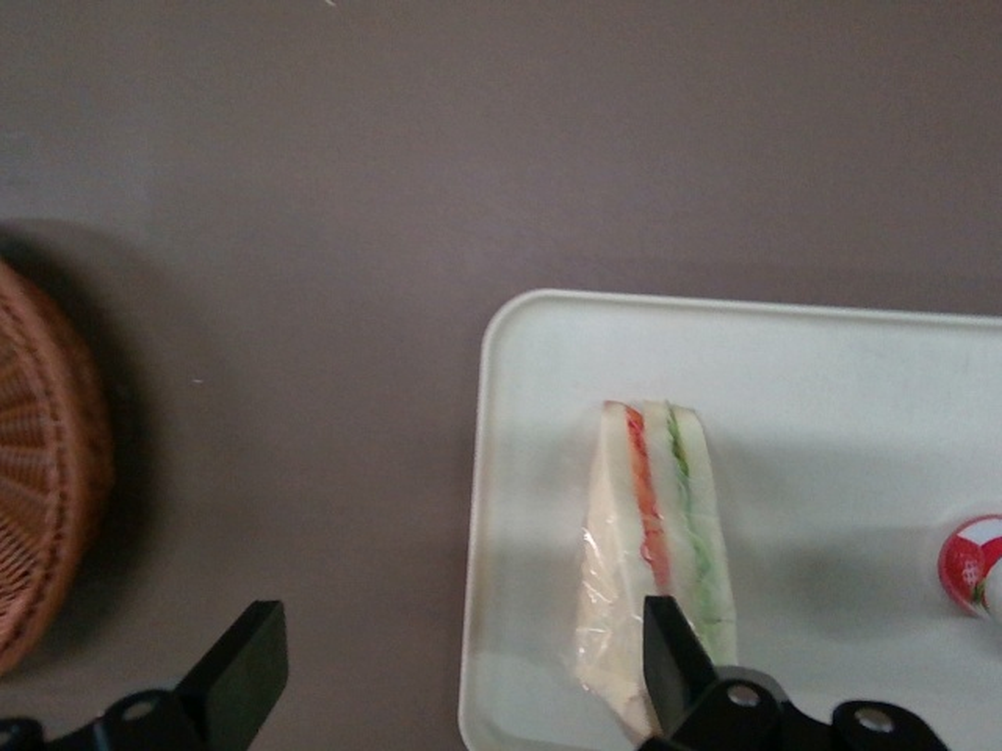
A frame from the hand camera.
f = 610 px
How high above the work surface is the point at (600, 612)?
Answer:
about 6.3 centimeters
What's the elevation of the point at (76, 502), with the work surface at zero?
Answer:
about 5.9 centimeters
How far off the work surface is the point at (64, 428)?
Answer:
about 5.8 centimeters
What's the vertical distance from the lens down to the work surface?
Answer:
about 31.7 centimeters
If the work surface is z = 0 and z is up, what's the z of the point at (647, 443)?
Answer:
about 3.0 centimeters
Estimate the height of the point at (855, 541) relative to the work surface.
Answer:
about 0.0 centimeters
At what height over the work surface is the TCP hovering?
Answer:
about 16.2 centimeters
